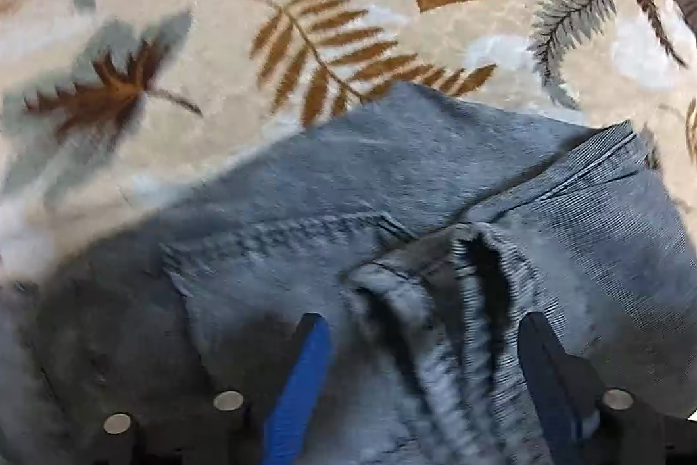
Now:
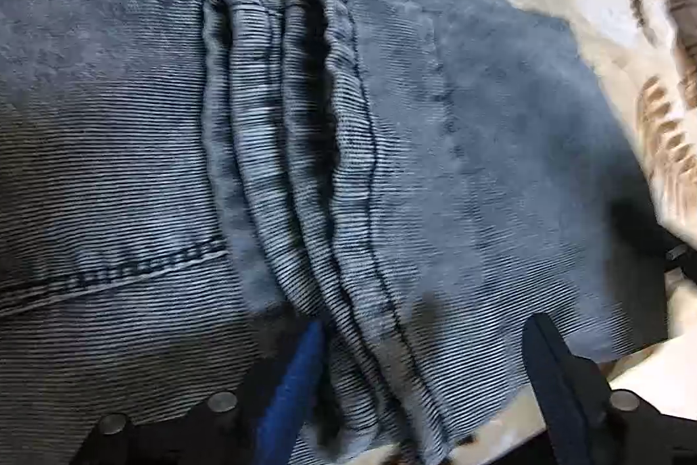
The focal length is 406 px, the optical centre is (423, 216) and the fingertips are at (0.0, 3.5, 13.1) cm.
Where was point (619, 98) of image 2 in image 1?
[672, 146]
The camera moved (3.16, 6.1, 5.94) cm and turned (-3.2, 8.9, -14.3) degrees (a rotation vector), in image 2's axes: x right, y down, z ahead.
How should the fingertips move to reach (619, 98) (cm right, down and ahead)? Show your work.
Match in image 1: (672, 146)
Lens distortion: too large to triangulate
Depth by eye: about 28.9 cm
Right of the camera: about 15.7 cm
Down from the camera: about -9.5 cm
Offset = (right, down, depth) - fingertips = (15.7, -9.5, 28.9) - (0.0, 3.5, 13.1) = (15.7, -13.0, 15.8) cm
Between the fingers? no
